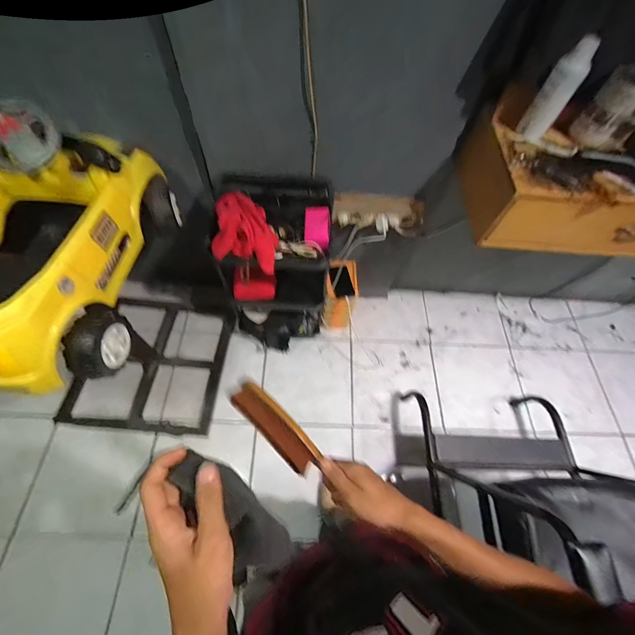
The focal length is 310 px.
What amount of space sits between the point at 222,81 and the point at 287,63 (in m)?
0.169

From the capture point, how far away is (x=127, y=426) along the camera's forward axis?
121.4 centimetres

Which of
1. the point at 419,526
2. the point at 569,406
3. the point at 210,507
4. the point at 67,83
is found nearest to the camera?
the point at 210,507

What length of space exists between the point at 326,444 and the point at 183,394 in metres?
0.648

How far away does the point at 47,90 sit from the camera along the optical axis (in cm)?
78.8

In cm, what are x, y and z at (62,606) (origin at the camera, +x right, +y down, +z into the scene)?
(-88.8, 100.7, 107.5)

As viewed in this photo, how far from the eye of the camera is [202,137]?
0.853m

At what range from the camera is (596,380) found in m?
1.411

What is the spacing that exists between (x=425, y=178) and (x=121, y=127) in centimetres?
97.5

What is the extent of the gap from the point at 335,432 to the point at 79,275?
3.410 feet

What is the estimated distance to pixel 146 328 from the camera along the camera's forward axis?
143.4 centimetres

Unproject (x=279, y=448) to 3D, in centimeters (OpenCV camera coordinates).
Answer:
(-5.1, 17.3, 40.8)

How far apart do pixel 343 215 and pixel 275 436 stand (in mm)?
800

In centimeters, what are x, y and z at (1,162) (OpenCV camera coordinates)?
(-69.0, -33.7, 67.4)

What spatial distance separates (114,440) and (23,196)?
0.891 metres

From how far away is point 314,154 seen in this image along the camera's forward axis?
90.7cm

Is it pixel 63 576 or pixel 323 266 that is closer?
pixel 323 266

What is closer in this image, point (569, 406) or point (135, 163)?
point (135, 163)

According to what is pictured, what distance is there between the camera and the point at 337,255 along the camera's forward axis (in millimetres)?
1180

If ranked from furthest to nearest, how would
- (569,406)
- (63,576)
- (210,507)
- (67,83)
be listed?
(569,406) > (63,576) > (67,83) > (210,507)

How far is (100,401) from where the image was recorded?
1277 mm

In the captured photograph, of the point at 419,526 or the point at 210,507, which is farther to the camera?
the point at 419,526

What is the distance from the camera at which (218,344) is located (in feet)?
4.759
